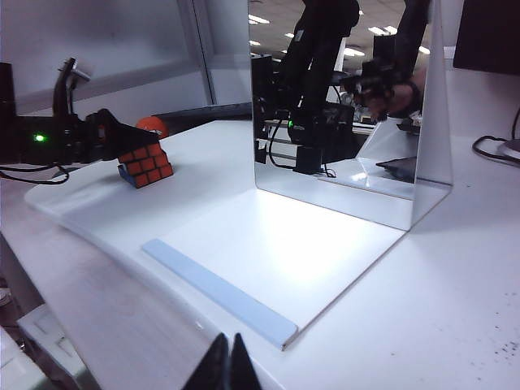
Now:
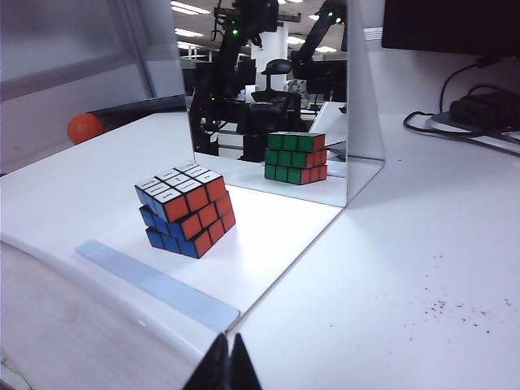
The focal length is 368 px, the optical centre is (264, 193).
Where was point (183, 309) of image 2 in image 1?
[241, 317]
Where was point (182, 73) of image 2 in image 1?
[252, 85]
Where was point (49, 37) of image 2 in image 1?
[124, 43]
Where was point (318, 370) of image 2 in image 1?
out of view
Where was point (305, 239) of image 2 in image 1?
[366, 260]
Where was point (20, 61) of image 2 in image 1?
[97, 63]
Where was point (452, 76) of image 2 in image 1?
out of view
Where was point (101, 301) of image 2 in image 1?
[163, 299]
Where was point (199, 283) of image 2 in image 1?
[257, 292]
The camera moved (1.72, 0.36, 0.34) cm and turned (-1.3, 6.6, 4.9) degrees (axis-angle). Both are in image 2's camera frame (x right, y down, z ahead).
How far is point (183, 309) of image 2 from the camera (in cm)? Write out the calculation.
Same point in image 1: (241, 317)
Lens distortion: small
With the camera's turn undone = (241, 317) rotated by (1.3, -6.6, -4.9) degrees = (209, 313)
Parallax in x = 209 - 183 = 26 px
Pixels from centre = 209 - 264 = -55 px
Depth = (focal length × move right - pixels from centre × move ahead) / parallax = (368 × 1.72 - (-55) × 0.34) / 26 = (632.96 - (-18.7)) / 26 = 651.66 / 26 = 25.1 cm
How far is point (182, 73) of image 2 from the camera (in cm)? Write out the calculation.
Same point in image 1: (252, 85)
Lens distortion: small
With the camera's turn undone = (252, 85) rotated by (1.3, -6.6, -4.9) degrees = (199, 78)
Parallax in x = 199 - 182 = 17 px
Pixels from centre = 199 - 264 = -65 px
Depth = (focal length × move right - pixels from centre × move ahead) / parallax = (368 × 1.72 - (-65) × 0.34) / 17 = (632.96 - (-22.1)) / 17 = 655.06 / 17 = 38.5 cm
